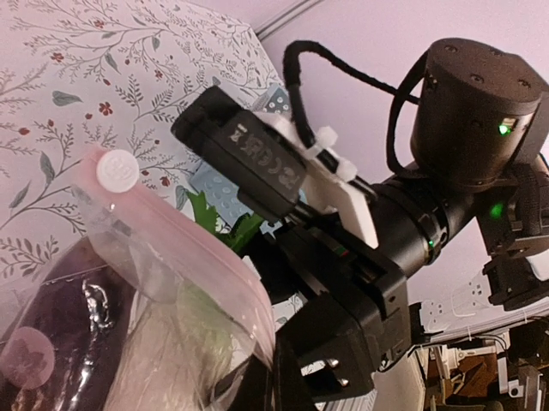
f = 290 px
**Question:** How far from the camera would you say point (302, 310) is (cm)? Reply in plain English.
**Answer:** The camera is separated from point (302, 310) by 10.9 centimeters.

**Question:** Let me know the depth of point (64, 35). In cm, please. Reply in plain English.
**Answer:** Point (64, 35) has a depth from the camera of 22.8 centimeters.

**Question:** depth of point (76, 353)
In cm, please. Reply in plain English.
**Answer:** The distance from the camera to point (76, 353) is 15.5 centimeters.

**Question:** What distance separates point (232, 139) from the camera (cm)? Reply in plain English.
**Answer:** The estimated depth of point (232, 139) from the camera is 9.4 centimeters.

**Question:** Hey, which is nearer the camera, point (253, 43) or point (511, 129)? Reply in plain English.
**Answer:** The nearer to the camera, of point (253, 43) and point (511, 129), is point (511, 129).

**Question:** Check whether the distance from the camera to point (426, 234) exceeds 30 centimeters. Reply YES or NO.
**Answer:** NO

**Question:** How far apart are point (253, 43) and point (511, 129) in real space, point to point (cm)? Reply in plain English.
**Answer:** From point (253, 43) to point (511, 129) it is 64.3 centimeters.

